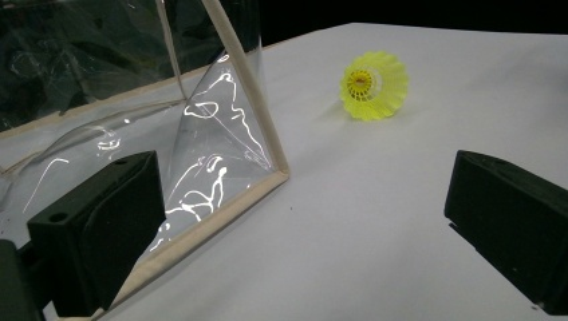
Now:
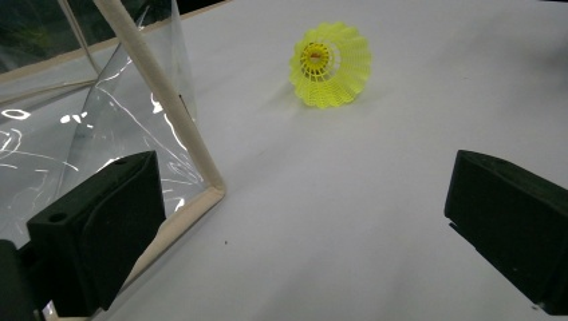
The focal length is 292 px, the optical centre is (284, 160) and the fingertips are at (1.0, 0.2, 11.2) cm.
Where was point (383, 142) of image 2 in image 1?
[418, 146]
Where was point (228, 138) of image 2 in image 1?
[290, 139]
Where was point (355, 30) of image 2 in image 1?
[394, 57]
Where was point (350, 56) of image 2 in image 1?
[390, 79]
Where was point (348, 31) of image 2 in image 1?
[389, 58]
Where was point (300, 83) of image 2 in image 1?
[348, 100]
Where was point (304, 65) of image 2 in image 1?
[351, 88]
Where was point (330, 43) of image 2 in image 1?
[373, 69]
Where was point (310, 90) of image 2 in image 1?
[356, 106]
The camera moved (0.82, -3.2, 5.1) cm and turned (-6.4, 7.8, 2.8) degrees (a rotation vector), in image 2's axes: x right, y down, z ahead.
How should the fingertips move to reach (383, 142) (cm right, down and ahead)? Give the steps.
In image 1: (418, 146)
Lens distortion: small
Without the rotation = (418, 146) rotated by (6.4, -7.8, -2.8) degrees = (372, 109)
Parallax in y = 109 - 142 = -33 px
Pixels from centre = 109 - 160 = -51 px
Depth = (focal length × move down - pixels from centre × move ahead) / parallax = (292 × (-3.2) - (-51) × 5.1) / (-33) = (-934.4 - (-260.1)) / (-33) = -674.3 / (-33) = 20.4 cm
Right of the camera = (x - centre x) × depth / focal length = (383 - 284) × 20.4 / 292 = 6.9 cm
Down from the camera = (y - centre y) × depth / focal length = (142 - 160) × 20.4 / 292 = -1.3 cm
From the fingertips = (right, down, depth) - fingertips = (6.9, -1.3, 20.4) - (1.0, 0.2, 11.2) = (5.9, -1.5, 9.2) cm
Would the fingertips close on that exact spot? no
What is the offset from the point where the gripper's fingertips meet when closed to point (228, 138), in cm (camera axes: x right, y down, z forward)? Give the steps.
In image 1: (290, 139)
Lens distortion: small
Without the rotation = (290, 139) rotated by (6.4, -7.8, -2.8) degrees = (248, 106)
Parallax in y = 106 - 138 = -32 px
Pixels from centre = 106 - 160 = -54 px
Depth = (focal length × move down - pixels from centre × move ahead) / parallax = (292 × (-3.2) - (-54) × 5.1) / (-32) = (-934.4 - (-275.4)) / (-32) = -659 / (-32) = 20.6 cm
Right of the camera = (x - centre x) × depth / focal length = (228 - 284) × 20.6 / 292 = -4.0 cm
Down from the camera = (y - centre y) × depth / focal length = (138 - 160) × 20.6 / 292 = -1.6 cm
From the fingertips = (right, down, depth) - fingertips = (-4.0, -1.6, 20.6) - (1.0, 0.2, 11.2) = (-5.0, -1.8, 9.4) cm
Would the fingertips close on that exact spot? no
